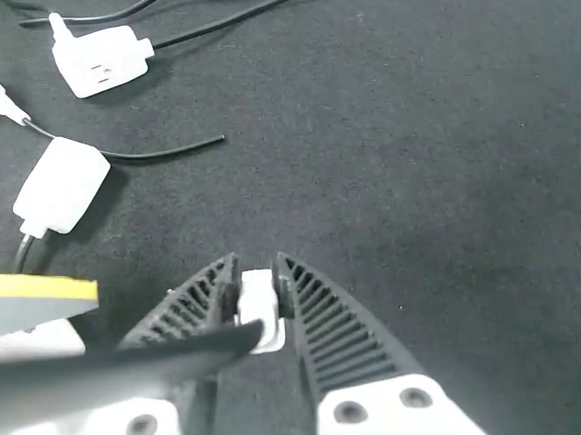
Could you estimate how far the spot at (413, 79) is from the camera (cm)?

25.6cm

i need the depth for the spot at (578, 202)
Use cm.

22.0cm

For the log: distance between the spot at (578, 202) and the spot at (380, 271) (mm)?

110mm

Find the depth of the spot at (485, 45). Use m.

0.262m

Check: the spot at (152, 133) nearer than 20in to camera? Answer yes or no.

yes

